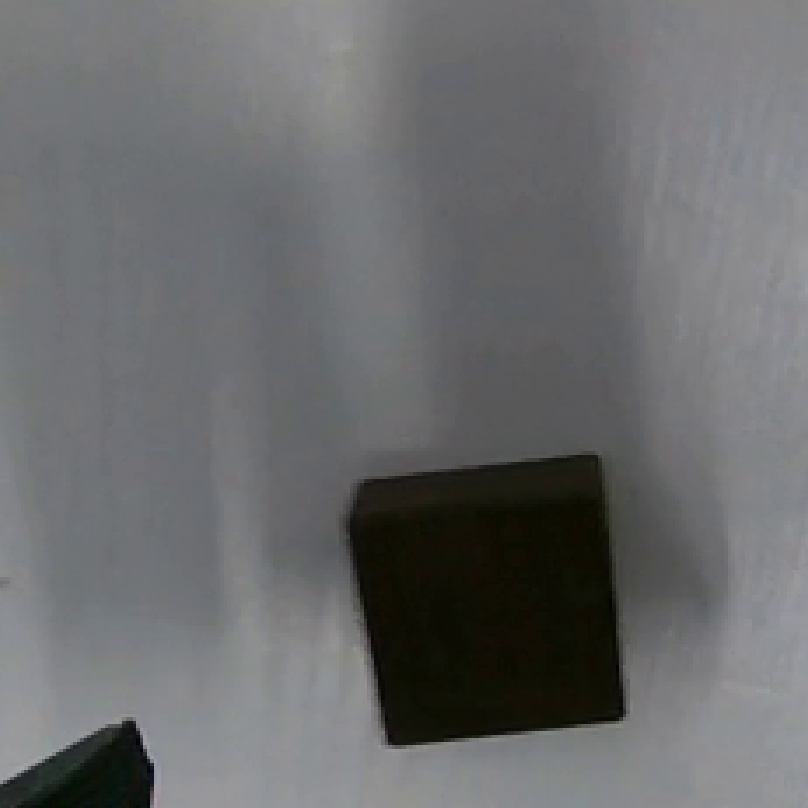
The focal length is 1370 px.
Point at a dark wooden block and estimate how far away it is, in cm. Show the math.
Location: (491, 599)
Endpoints: (472, 470), (501, 734)
Size in the image = sqrt((501 - 472)^2 + (734 - 470)^2) = 266 px
True size ≈ 3.1 cm
Distance from the camera = focal length * true size / size in the image = 1370 * 3.1 / 266 = 16.0 cm
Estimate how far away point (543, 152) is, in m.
0.15
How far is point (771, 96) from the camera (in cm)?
14.7
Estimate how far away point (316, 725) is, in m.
0.18
